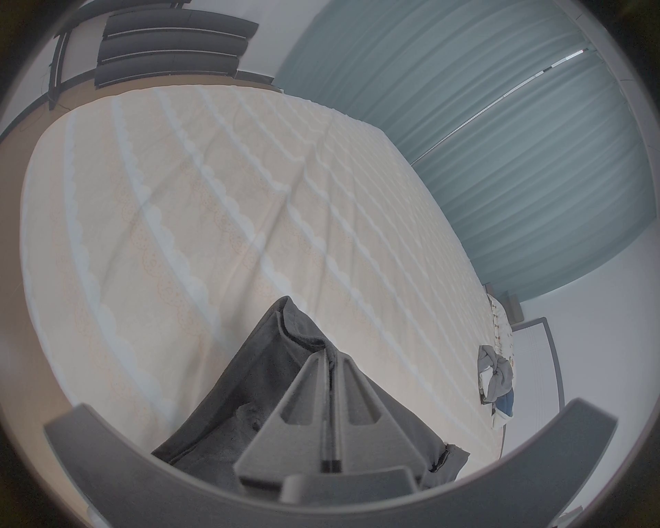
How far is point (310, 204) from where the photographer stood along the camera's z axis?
0.838 feet

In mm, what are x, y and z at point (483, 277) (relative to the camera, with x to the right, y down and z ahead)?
(1527, 135, 1420)

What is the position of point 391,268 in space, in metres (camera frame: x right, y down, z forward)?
(0.119, 0.009, 0.325)

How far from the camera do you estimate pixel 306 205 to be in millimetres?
249

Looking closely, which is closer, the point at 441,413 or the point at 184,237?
the point at 184,237

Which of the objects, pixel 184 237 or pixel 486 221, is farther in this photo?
pixel 486 221

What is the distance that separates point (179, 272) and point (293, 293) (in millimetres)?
110

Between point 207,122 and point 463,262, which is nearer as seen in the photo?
point 207,122

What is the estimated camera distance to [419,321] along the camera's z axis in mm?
320

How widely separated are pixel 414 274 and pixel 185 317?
404 millimetres

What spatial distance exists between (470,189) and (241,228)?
1.641 meters

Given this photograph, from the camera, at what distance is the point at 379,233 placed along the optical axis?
1.145 ft

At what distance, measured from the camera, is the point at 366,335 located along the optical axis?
0.225m

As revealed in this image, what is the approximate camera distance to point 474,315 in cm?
64.0

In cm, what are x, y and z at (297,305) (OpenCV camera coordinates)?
(-3.3, 4.3, 18.1)

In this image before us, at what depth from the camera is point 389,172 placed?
58.8cm

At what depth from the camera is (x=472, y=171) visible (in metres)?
1.048

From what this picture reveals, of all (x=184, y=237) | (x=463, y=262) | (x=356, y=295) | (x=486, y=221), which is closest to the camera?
(x=184, y=237)

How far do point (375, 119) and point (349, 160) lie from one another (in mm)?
1314

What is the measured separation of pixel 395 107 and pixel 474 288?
1.474 metres

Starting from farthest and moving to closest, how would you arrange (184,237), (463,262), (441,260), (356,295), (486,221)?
(486,221) > (463,262) > (441,260) > (356,295) > (184,237)

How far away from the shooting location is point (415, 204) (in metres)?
0.626

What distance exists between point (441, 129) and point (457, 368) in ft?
5.109
